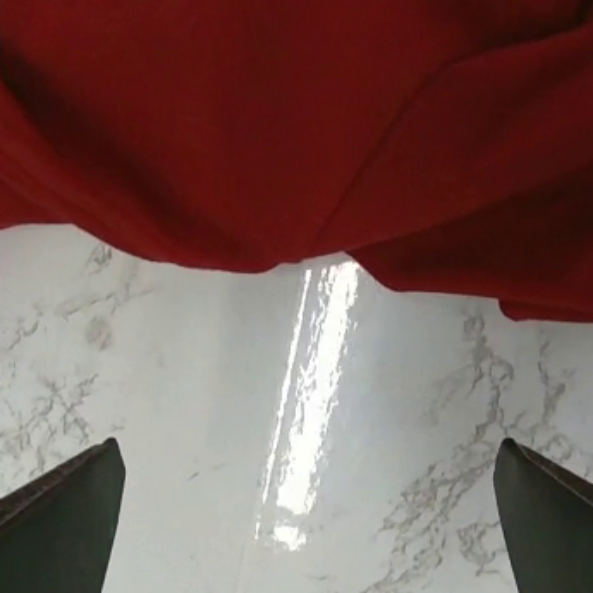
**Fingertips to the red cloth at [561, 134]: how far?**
Around 11.0 cm, I'd say.

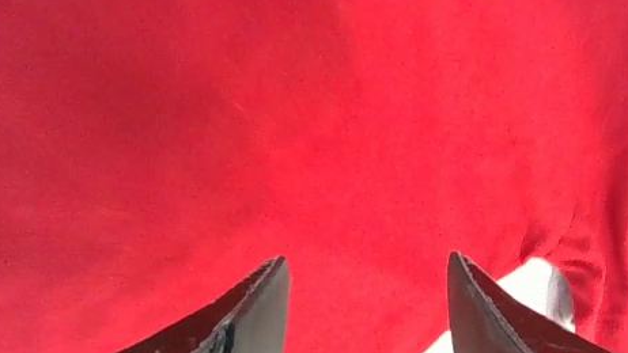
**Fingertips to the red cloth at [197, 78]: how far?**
Around 9.4 cm, I'd say.

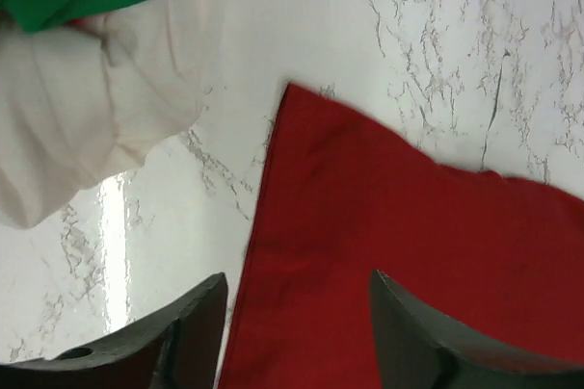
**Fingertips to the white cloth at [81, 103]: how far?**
Around 10.5 cm, I'd say.

